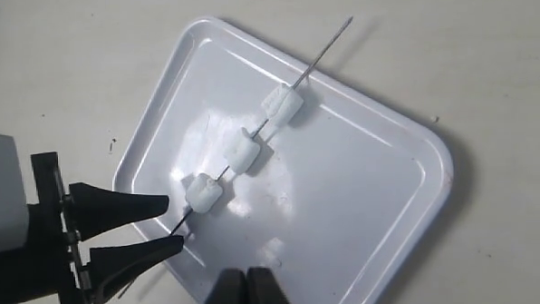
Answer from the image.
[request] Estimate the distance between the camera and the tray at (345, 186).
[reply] 295 millimeters.
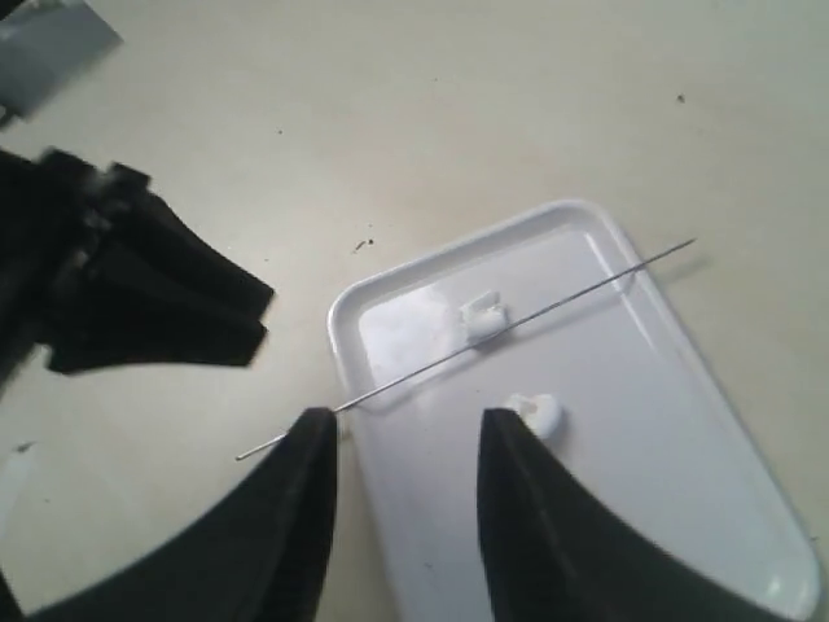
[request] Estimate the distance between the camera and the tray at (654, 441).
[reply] 345 millimeters.
